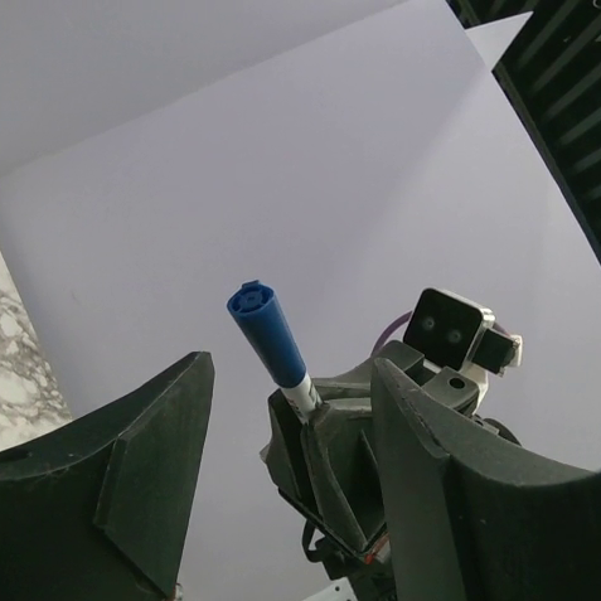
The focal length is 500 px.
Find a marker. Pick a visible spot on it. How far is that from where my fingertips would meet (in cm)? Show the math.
Where the fingertips would meet: pixel (285, 370), depth ~ 14.9 cm
Marker: pixel (255, 308), depth ~ 12.1 cm
Forward = object depth - fingertip depth = 12.1 - 14.9 = -2.8 cm
Right of the fingertips ~ -0.6 cm
Down from the fingertips ~ -1.9 cm
Distance = sqrt(forward**2 + right**2 + down**2) = sqrt((-2.8)**2 + (-0.6)**2 + (-1.9)**2) = 3.4 cm
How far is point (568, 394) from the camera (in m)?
0.830
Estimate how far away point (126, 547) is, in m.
0.081
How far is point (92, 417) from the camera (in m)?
0.094
